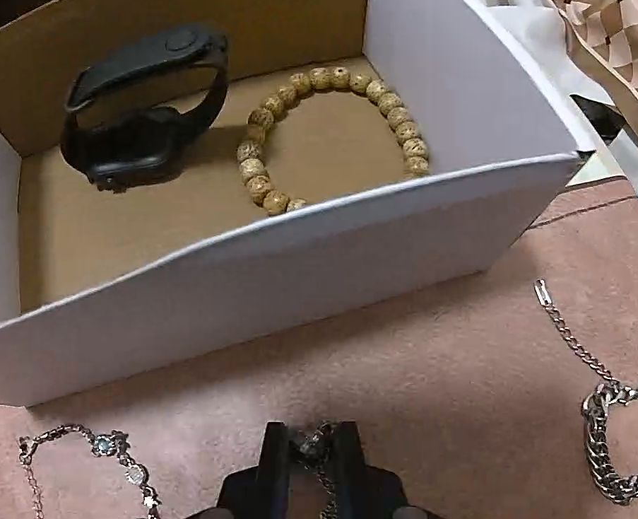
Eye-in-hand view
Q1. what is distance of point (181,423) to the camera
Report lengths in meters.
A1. 0.125 meters from the camera.

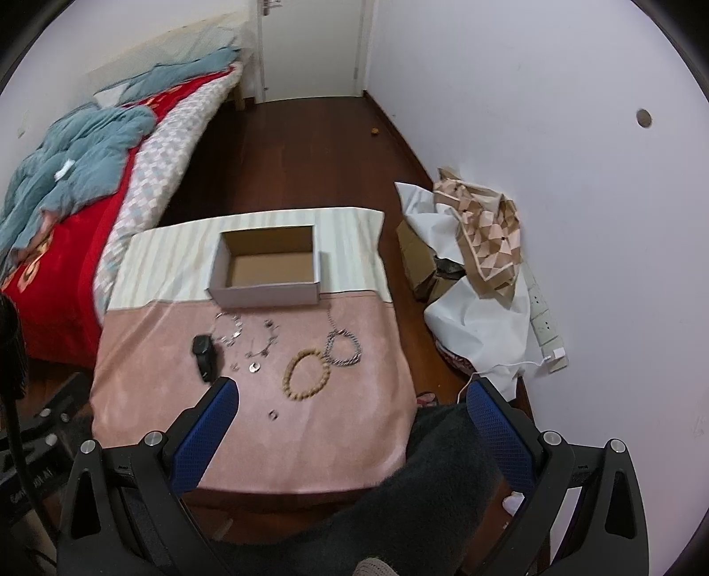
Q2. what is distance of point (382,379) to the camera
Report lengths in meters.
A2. 0.411 meters from the camera.

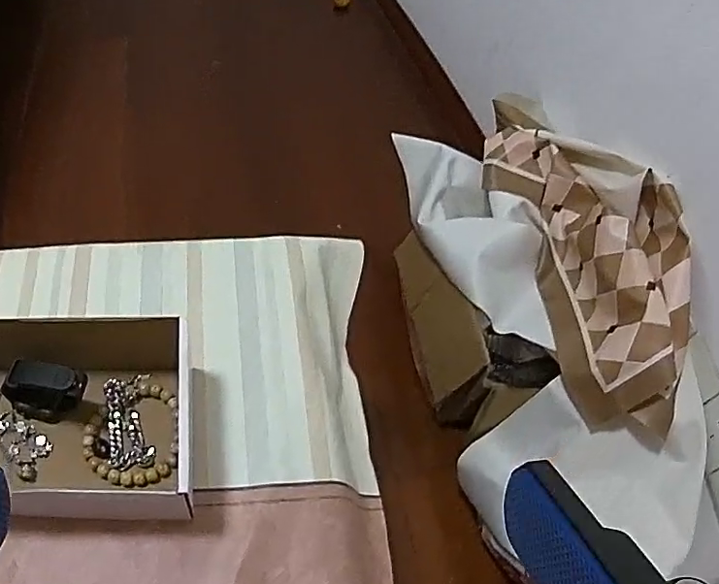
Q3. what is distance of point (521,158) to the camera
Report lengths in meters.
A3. 0.895 meters from the camera.

